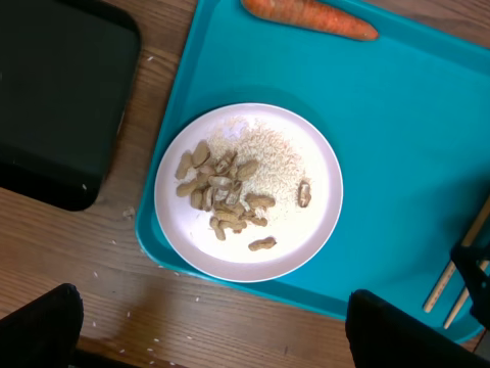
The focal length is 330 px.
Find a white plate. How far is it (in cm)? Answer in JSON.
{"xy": [225, 259], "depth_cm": 36.4}
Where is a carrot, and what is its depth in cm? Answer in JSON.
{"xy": [308, 14], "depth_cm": 28.1}
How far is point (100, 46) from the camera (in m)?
0.310
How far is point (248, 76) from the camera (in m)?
0.317
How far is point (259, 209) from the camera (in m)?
0.338
